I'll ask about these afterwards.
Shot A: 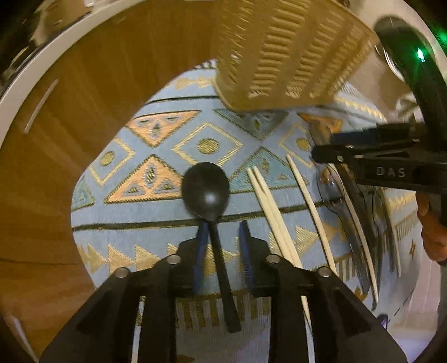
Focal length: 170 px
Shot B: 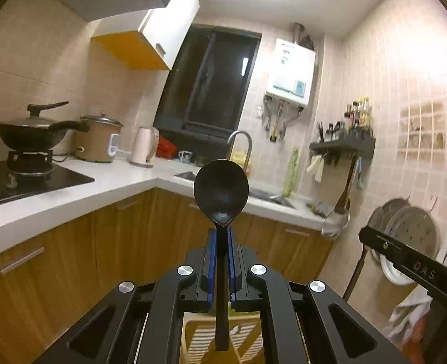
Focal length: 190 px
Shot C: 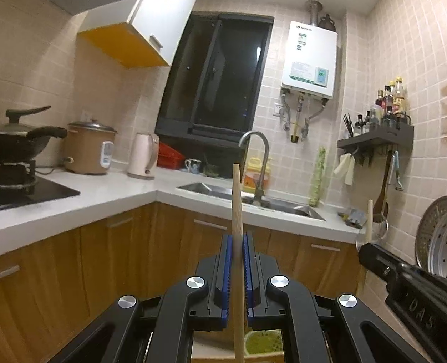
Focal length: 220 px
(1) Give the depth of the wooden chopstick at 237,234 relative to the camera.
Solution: 0.127 m.
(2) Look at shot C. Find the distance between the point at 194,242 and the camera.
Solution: 0.912 m.
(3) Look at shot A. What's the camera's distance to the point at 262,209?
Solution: 0.140 m.
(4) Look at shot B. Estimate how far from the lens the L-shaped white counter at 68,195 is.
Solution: 0.366 m.
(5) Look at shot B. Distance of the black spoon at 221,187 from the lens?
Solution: 0.137 m.
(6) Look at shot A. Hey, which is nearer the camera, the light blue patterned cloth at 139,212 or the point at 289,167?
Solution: The light blue patterned cloth at 139,212.
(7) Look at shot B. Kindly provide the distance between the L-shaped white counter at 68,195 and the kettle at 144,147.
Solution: 0.714 m.
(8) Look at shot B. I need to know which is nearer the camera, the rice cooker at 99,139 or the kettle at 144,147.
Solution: The rice cooker.
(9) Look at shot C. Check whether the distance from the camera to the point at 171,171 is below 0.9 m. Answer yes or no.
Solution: No.
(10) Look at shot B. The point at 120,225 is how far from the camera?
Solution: 0.661 m.
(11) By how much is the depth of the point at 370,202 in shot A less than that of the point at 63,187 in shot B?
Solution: 0.231 m.
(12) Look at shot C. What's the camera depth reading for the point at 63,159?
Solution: 0.822 m.
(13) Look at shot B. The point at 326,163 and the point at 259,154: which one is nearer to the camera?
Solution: The point at 326,163.
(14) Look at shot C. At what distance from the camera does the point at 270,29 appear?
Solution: 1.359 m.
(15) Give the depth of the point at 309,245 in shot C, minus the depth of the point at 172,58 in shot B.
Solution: -0.245 m.
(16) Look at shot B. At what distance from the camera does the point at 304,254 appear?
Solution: 0.921 m.
